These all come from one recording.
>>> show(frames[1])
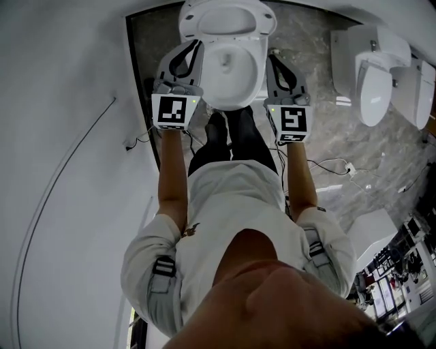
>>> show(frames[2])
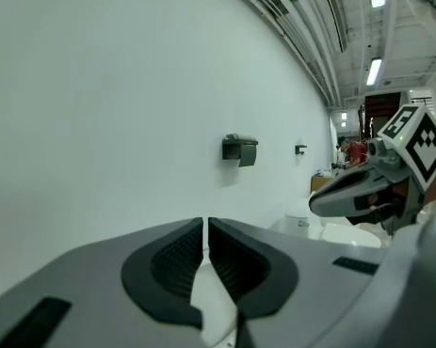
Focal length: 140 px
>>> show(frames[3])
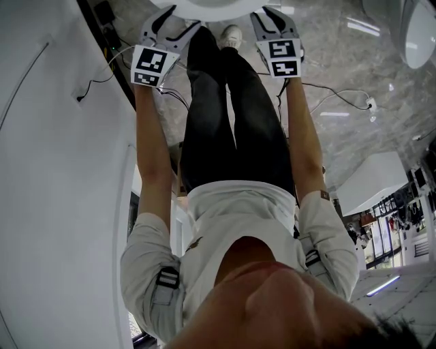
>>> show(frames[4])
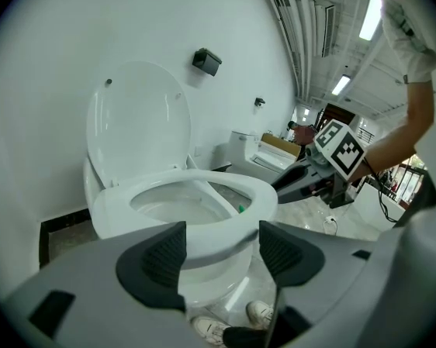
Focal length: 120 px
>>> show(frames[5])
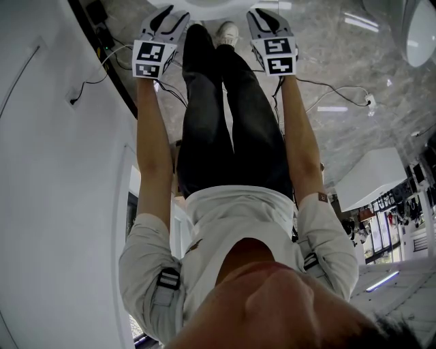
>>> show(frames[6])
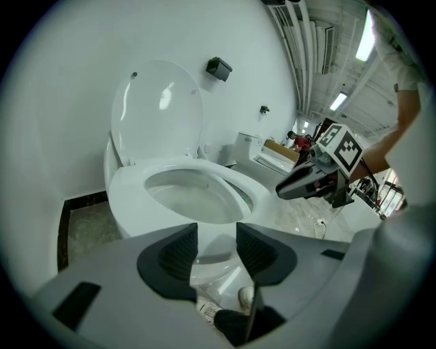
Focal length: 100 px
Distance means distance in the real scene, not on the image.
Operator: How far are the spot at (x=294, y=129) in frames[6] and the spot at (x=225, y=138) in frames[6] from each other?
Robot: around 5613 millimeters
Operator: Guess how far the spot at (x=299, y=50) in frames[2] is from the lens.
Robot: around 1512 millimeters
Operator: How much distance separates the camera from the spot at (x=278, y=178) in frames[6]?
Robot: around 879 millimeters
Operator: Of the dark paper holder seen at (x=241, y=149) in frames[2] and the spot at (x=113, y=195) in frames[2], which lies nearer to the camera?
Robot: the spot at (x=113, y=195) in frames[2]
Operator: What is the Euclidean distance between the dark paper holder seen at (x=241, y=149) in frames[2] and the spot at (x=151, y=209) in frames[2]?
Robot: around 454 millimeters
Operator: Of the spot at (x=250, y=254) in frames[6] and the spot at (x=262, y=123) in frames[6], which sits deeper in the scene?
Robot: the spot at (x=262, y=123) in frames[6]
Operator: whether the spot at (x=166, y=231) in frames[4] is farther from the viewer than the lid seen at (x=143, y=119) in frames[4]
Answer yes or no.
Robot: no
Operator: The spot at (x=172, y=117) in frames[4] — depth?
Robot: around 406 millimeters
